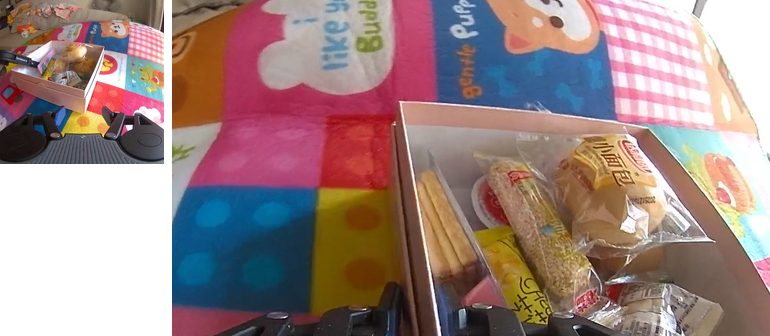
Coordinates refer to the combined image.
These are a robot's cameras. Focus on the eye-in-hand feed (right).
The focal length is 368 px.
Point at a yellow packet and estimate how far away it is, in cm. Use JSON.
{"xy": [507, 265], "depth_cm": 16.9}
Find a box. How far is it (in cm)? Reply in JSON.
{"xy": [411, 231], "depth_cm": 13.4}
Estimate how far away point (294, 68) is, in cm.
30.9
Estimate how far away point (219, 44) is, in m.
0.295
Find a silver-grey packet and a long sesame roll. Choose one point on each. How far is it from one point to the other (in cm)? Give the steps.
Silver-grey packet: at (657, 314), depth ≈ 14.1 cm
Long sesame roll: at (539, 236), depth ≈ 17.2 cm
Gap across the image ≈ 6.6 cm
Depth gap = 17.2 - 14.1 = 3.1 cm
Distance = √(gap across the image² + depth gap²) = √(6.6² + 3.1²) = 7.3 cm
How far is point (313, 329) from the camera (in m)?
0.090
